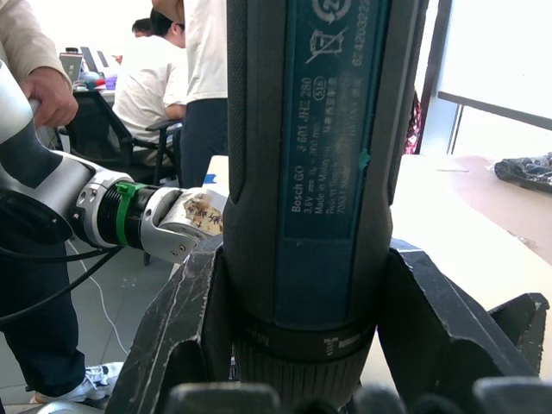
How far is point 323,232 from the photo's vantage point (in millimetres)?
63

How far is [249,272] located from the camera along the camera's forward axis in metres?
0.069

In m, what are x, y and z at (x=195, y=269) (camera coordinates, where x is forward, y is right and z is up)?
(0.070, -0.017, -0.013)

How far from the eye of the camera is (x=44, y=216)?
0.266 meters

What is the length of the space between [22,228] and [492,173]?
0.705 metres

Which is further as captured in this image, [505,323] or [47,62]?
[47,62]

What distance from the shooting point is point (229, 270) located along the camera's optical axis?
0.074 metres

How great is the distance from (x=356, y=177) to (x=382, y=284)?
0.095 feet

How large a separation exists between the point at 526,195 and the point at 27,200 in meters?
0.647

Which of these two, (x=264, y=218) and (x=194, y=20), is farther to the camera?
(x=194, y=20)

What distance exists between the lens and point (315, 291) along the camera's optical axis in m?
0.068

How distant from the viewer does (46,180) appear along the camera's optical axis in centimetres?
27.1

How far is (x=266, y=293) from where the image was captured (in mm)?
69

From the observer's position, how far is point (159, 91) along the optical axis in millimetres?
1486

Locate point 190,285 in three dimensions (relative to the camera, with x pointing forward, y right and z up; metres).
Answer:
(0.066, -0.017, -0.015)

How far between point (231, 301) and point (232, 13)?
58 millimetres

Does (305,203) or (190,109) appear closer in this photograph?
(305,203)
